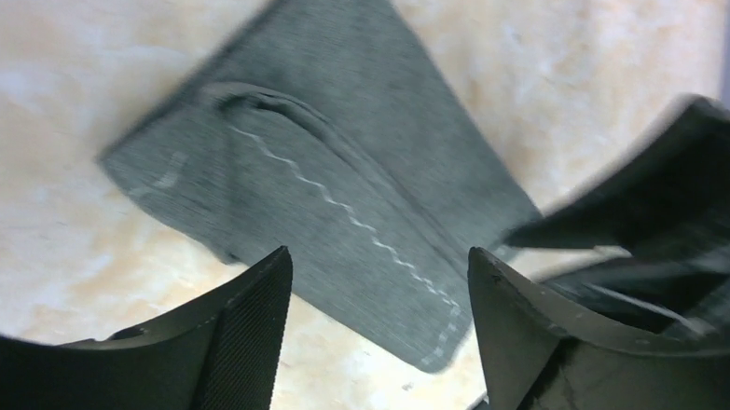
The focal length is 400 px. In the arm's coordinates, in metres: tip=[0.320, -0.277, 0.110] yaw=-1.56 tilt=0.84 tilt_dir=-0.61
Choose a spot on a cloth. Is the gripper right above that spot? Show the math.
Cloth: at (311, 149)
Going straight down, the gripper lands at: (287, 208)
Error right in the picture ≈ 0.015 m
Error up in the picture ≈ 0.033 m
Picture right, in the arm's axes = (cos(yaw), sin(yaw)) = (cos(-1.56), sin(-1.56)) = (0.011, -1.000)
Picture up, in the arm's axes = (-sin(yaw), cos(yaw)) = (1.000, 0.011)
Move = error right * picture right + error up * picture up = 0.015 * (0.011, -1.000) + 0.033 * (1.000, 0.011) = (0.033, -0.015) m
Target = tip + move = (0.320, -0.277) + (0.033, -0.015) = (0.353, -0.292) m
Distance to move = sqrt(0.033^2 + (-0.015)^2) = 0.036 m
Lined up (within 0.02 m)? 0.036 >= 0.02, so no
